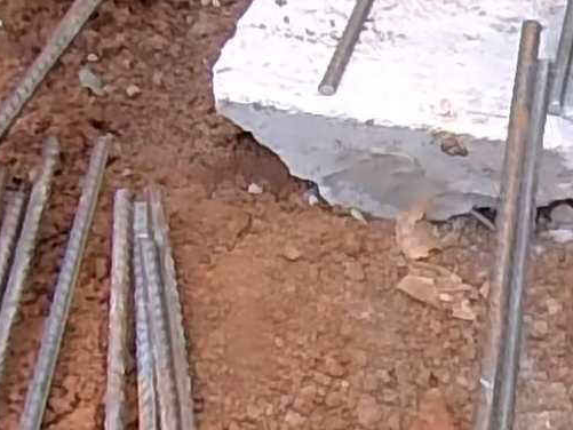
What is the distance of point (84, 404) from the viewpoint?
481 mm

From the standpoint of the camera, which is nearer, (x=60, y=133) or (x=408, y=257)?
(x=408, y=257)

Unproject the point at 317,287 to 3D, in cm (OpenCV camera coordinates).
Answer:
(2.0, 4.5, 52.6)

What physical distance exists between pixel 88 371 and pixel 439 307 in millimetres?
213

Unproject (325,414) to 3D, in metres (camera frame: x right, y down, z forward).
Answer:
(0.023, 0.114, 0.484)

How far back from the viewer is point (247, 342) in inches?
19.69

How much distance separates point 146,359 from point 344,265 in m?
0.140

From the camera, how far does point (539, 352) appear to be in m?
0.514

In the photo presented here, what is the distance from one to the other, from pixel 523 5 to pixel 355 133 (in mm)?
152

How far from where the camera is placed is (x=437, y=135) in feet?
1.651

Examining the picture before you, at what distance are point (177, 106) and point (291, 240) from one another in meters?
0.174

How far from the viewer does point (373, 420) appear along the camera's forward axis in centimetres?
48.7

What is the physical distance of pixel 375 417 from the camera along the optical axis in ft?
1.599

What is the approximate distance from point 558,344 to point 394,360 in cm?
10.5

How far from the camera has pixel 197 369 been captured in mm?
491

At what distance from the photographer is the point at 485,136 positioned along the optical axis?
0.494 metres

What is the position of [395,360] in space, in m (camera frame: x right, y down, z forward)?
(0.066, 0.088, 0.508)

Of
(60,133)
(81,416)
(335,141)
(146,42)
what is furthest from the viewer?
(146,42)

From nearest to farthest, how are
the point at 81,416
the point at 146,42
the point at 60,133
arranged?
the point at 81,416, the point at 60,133, the point at 146,42

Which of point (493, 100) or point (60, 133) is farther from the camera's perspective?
point (60, 133)

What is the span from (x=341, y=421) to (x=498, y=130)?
192mm

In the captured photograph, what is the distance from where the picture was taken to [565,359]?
515mm

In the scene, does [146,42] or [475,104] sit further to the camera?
[146,42]
